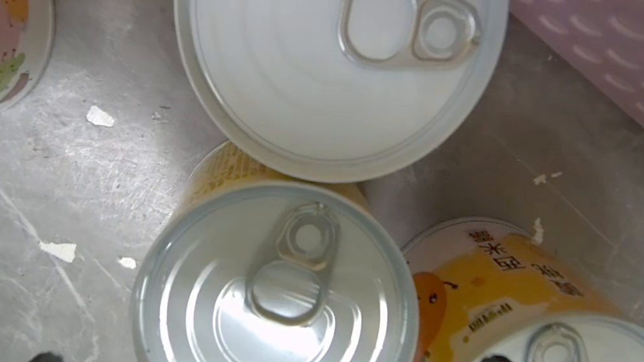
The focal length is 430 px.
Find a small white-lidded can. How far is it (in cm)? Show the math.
Location: (272, 307)
Edges: (141, 268), (411, 359)
Size in the image = sqrt((411 - 141)^2 + (359 - 268)^2) = 285 px
True size ≈ 7.6 cm
Distance from the camera = focal length * true size / size in the image = 430 * 7.6 / 285 = 11.5 cm
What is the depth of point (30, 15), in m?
0.15
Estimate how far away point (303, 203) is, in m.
0.11
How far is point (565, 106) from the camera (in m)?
0.17
